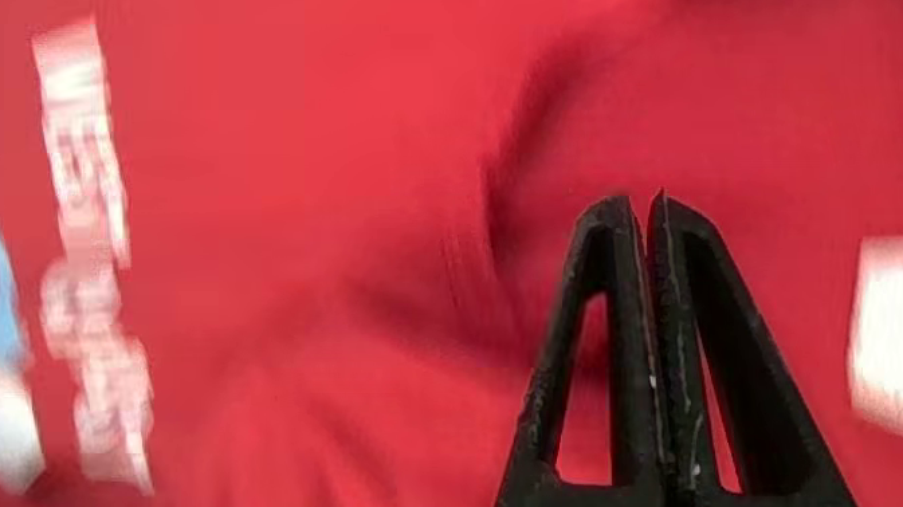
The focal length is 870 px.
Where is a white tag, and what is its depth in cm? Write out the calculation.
Pixel: (891, 337)
Edge pixels: (875, 238), (893, 433)
Size in the image = sqrt((893 - 875)^2 + (433 - 238)^2) = 196 px
Real size: about 4.2 cm
Depth = focal length * real size / size in the image = 870 * 4.2 / 196 = 18.6 cm
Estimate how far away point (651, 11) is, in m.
0.184
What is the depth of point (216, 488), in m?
0.217
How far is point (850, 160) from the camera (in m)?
0.181
